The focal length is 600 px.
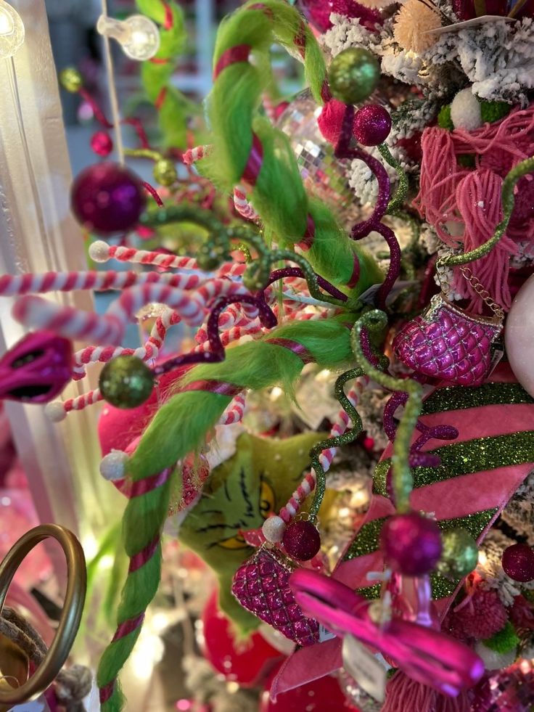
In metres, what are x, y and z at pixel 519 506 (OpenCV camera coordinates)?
(0.25, 0.15, 0.59)

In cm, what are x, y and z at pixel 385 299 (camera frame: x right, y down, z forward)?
(11, -5, 56)

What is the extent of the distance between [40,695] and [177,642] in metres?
0.50

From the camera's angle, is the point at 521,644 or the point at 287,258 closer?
the point at 287,258

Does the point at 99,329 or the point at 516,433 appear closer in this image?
the point at 99,329

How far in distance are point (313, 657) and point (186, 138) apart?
30.1 inches

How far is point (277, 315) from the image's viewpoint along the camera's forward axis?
1.88 ft

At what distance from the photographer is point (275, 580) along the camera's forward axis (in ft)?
1.81

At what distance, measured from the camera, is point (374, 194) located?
0.58m

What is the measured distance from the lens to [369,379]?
0.61 metres

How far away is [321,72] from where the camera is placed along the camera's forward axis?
0.50m

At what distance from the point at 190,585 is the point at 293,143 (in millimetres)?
773

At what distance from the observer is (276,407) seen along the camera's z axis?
833 mm

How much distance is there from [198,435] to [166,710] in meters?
0.69

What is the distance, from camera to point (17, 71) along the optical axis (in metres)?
0.61

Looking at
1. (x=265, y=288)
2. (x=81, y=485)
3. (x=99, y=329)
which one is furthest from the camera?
(x=81, y=485)

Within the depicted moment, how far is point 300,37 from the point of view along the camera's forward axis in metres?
0.48

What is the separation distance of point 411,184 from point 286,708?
0.67m

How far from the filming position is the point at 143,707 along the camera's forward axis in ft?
2.92

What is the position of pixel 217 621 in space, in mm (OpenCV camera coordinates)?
(-76, 409, 920)

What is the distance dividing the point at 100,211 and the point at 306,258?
0.21 m

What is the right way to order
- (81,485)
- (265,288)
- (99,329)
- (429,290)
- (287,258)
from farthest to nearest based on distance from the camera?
1. (81,485)
2. (429,290)
3. (265,288)
4. (287,258)
5. (99,329)
